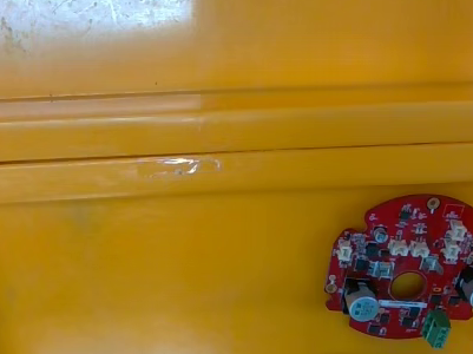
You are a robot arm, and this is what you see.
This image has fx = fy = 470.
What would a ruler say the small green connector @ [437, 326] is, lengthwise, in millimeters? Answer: 21
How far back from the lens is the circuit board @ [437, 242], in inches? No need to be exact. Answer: 9
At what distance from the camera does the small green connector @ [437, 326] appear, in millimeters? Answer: 255
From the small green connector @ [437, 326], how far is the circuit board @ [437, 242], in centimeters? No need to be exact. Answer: 5
